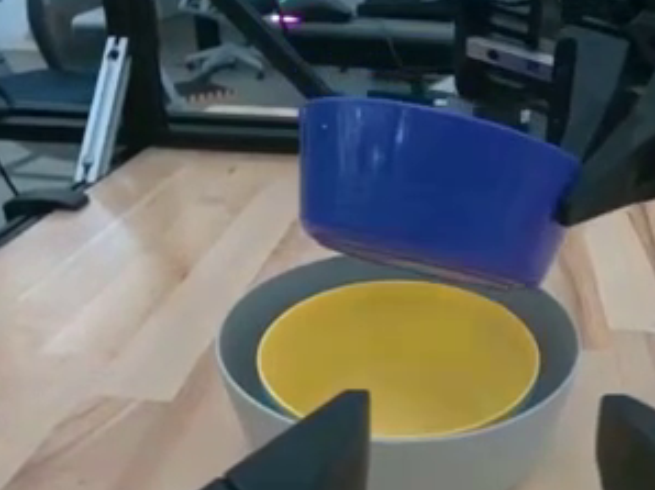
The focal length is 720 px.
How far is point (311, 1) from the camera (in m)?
1.102
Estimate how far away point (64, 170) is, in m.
0.734
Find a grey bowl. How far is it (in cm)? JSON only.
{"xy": [434, 475], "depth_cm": 27.5}
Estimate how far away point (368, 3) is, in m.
1.112
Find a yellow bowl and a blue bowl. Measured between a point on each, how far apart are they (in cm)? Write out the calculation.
Yellow bowl: at (420, 343), depth ~ 36.2 cm
Blue bowl: at (434, 190), depth ~ 24.0 cm
Gap in the image plane ~ 6.0 cm
Depth gap = 36.2 - 24.0 = 12.2 cm
Total distance = sqrt(gap in the image plane**2 + depth gap**2) = sqrt(6.0**2 + 12.2**2) = 13.6 cm
